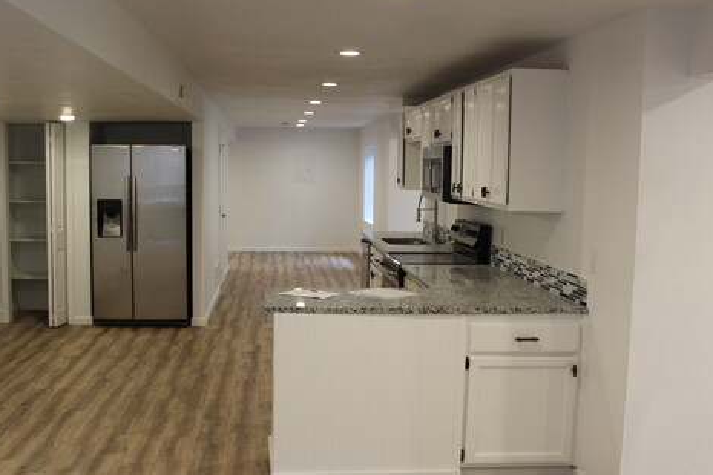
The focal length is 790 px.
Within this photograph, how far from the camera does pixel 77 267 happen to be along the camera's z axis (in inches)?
297

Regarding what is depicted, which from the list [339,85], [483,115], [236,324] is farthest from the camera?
[236,324]

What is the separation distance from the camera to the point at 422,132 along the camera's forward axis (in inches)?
247

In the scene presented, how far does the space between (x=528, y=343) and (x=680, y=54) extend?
57.3 inches

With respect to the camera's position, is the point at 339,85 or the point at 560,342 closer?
the point at 560,342

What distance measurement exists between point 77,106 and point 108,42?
2763 mm

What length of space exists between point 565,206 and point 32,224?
19.2 ft

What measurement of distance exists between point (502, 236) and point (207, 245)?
3.60 meters

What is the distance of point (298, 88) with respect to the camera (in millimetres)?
6660

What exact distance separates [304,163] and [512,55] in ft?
30.3

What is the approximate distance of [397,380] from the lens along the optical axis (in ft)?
12.5

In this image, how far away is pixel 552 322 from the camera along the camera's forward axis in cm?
387

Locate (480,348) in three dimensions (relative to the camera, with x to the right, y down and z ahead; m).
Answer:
(0.60, 0.54, 3.85)

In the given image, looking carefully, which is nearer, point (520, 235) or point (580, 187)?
point (580, 187)

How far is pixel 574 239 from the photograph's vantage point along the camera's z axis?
13.3ft

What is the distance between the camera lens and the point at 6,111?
19.8 feet

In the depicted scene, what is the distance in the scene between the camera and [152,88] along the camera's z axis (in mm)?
4251

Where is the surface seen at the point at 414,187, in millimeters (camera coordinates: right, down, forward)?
(505, -433, 6937)

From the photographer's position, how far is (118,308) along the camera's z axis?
7.51m

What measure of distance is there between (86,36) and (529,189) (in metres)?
2.35

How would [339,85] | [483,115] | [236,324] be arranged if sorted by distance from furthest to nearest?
[236,324], [339,85], [483,115]

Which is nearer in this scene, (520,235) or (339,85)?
(520,235)

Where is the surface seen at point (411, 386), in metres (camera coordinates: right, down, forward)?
(0.27, 0.73, 3.82)
